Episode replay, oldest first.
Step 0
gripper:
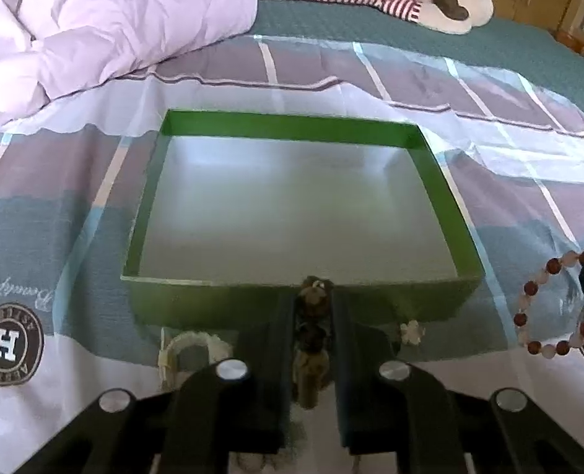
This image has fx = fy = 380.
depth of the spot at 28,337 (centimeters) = 26.0
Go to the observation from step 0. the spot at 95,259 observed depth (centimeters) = 31.9
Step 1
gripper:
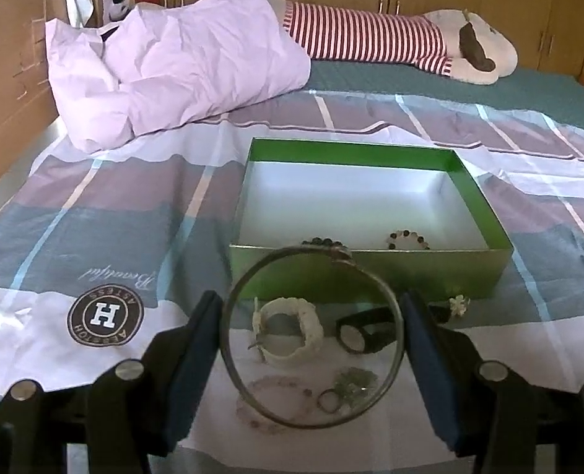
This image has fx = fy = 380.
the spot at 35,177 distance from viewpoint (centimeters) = 50.2
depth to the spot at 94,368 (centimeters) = 29.1
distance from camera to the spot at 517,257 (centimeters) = 42.2
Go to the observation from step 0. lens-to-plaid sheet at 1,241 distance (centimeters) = 31.1
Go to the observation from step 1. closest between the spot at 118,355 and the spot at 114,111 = spot at 118,355
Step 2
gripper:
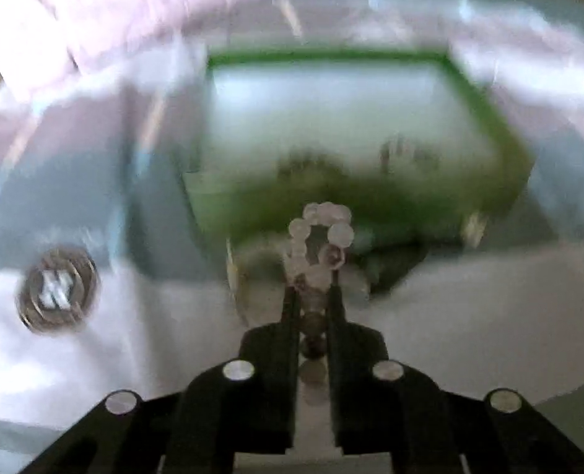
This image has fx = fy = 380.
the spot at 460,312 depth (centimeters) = 26.0
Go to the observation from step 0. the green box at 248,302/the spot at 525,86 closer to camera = green box at 248,302
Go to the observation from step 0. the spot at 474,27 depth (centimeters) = 96.0
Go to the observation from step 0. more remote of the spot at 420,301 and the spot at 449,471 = spot at 420,301
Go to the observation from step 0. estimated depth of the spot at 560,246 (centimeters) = 38.2
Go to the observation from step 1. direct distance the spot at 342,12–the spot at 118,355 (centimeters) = 111.6
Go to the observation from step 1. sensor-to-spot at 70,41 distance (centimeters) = 54.2
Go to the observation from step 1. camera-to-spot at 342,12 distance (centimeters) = 102.0
